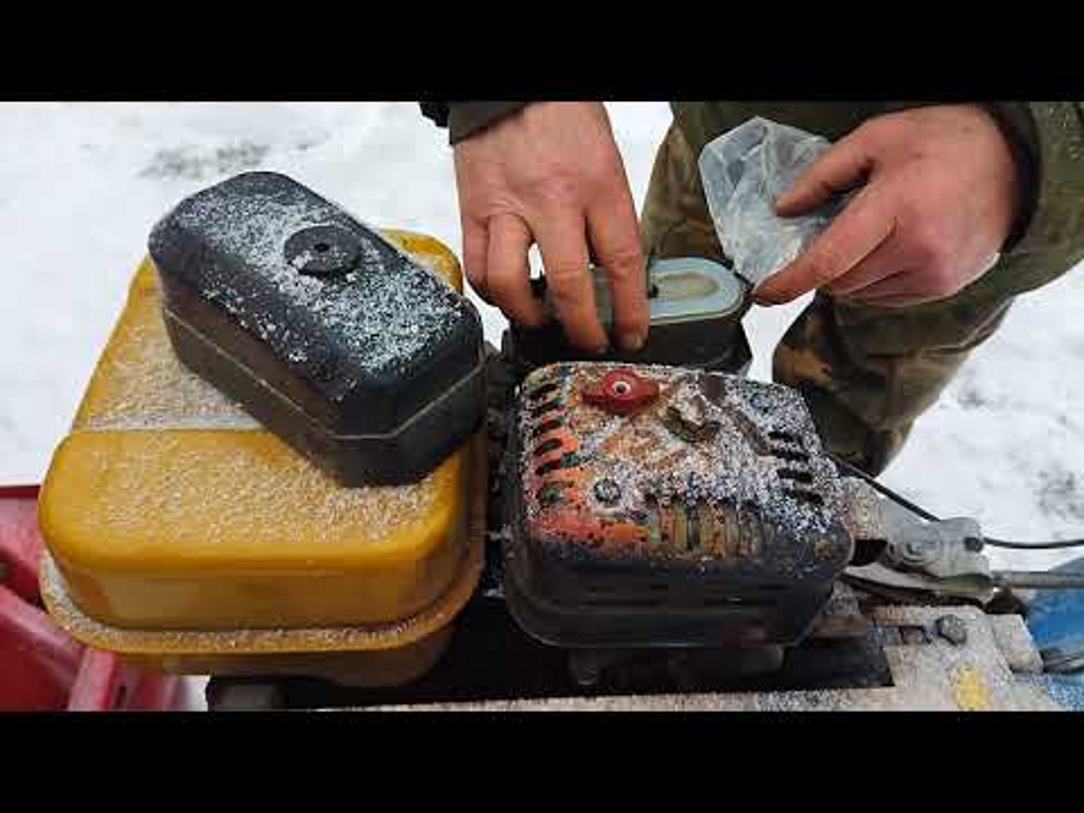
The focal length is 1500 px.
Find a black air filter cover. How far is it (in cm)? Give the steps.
Location: (319, 328)
Endpoints: (172, 211), (464, 439)
Apparent size = sqrt((464 - 172)**2 + (439 - 211)**2) = 370 px
True size ~ 19.0 cm
Distance from the camera = focal length * true size / apparent size = 1500 * 19.0 / 370 = 77.0 cm
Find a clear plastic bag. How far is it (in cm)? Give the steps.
Location: (757, 190)
Endpoints: (757, 118), (762, 281)
Apparent size = sqrt((762 - 757)**2 + (281 - 118)**2) = 163 px
True size ~ 10.2 cm
Distance from the camera = focal length * true size / apparent size = 1500 * 10.2 / 163 = 93.9 cm
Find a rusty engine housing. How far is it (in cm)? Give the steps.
Location: (667, 511)
Endpoints: (509, 484), (852, 543)
Apparent size = sqrt((852 - 509)**2 + (543 - 484)**2) = 348 px
True size ~ 17.8 cm
Distance from the camera = focal length * true size / apparent size = 1500 * 17.8 / 348 = 76.7 cm
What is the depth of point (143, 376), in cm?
83.1
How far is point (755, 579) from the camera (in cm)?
76.1
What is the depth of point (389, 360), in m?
0.747
